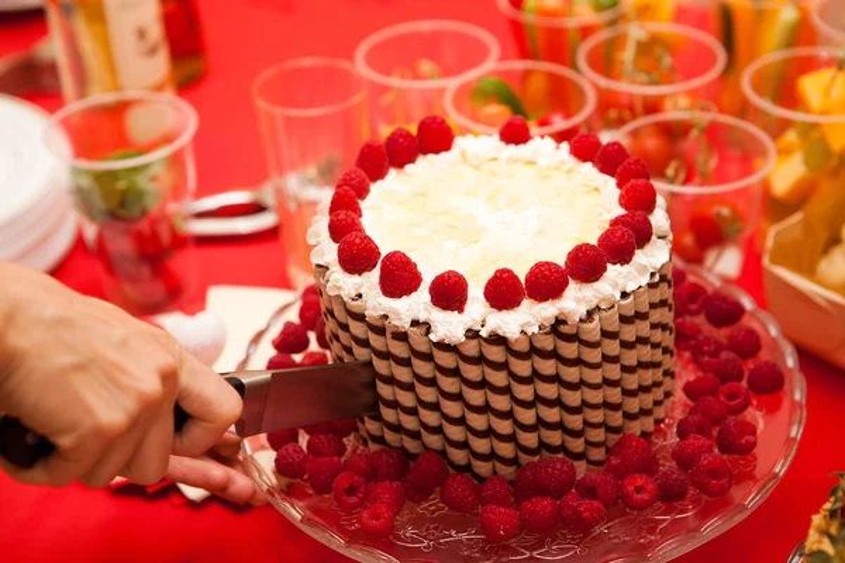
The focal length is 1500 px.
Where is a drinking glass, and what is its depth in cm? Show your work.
Position in the image: (309, 141)
Edges: (295, 287), (317, 59)
Span in pixels = sqrt((317 - 295)^2 + (287 - 59)^2) = 229 px
Actual span: about 15.4 cm
Depth = focal length * actual span / span in pixels = 1500 * 15.4 / 229 = 100.9 cm
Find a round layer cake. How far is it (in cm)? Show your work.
Position in the image: (500, 296)
Edges: (334, 194), (666, 400)
Span in pixels = sqrt((666 - 334)^2 + (400 - 194)^2) = 391 px
Actual span: about 20.0 cm
Depth = focal length * actual span / span in pixels = 1500 * 20.0 / 391 = 76.7 cm
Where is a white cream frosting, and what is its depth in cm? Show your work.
Position in the image: (489, 234)
Edges: (311, 245), (666, 220)
Span in pixels = sqrt((666 - 311)^2 + (245 - 220)^2) = 356 px
Actual span: about 19.0 cm
Depth = focal length * actual span / span in pixels = 1500 * 19.0 / 356 = 80.1 cm
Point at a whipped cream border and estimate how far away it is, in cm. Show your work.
Position in the image: (475, 301)
Edges: (326, 279), (669, 245)
Span in pixels = sqrt((669 - 326)^2 + (279 - 245)^2) = 345 px
Actual span: about 17.1 cm
Depth = focal length * actual span / span in pixels = 1500 * 17.1 / 345 = 74.3 cm
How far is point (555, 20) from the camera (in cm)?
109.6
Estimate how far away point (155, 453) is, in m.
0.679
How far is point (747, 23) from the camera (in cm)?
108.6
